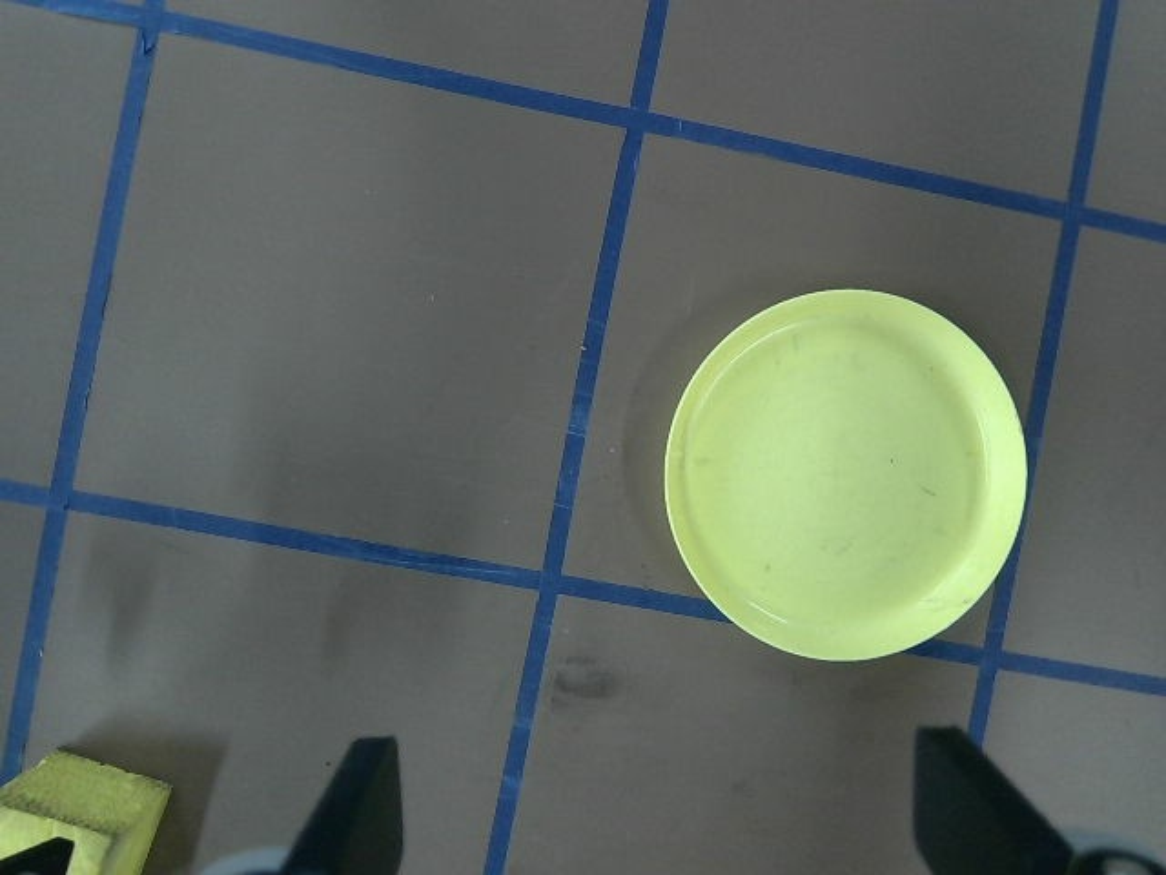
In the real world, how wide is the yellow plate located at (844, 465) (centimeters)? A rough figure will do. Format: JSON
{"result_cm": 18}
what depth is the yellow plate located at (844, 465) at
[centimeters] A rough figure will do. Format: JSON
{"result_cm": 43}
